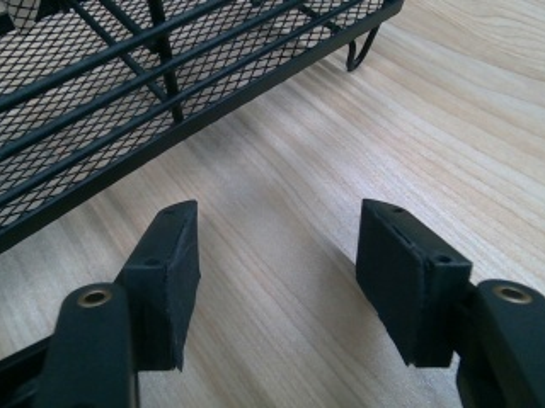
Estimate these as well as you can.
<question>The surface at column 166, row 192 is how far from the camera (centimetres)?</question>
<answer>Approximately 12.4 centimetres</answer>
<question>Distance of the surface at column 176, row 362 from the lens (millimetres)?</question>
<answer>Approximately 67 millimetres</answer>
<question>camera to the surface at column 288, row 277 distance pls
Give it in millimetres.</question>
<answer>Approximately 110 millimetres</answer>
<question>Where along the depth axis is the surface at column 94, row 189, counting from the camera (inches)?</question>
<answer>Approximately 3.5 inches</answer>
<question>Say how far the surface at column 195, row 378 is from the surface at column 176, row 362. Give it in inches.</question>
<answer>Approximately 1.3 inches</answer>
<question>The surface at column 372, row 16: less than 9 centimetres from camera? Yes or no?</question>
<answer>No</answer>
